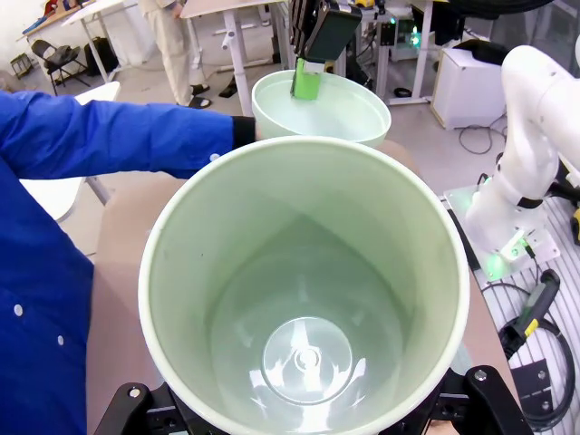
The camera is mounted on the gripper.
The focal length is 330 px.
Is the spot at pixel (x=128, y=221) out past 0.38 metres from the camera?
Yes
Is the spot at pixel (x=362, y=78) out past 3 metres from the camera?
No
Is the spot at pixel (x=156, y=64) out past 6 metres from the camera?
No
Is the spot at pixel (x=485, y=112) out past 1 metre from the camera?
Yes
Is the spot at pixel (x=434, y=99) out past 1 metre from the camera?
Yes
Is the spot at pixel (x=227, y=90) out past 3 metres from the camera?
No
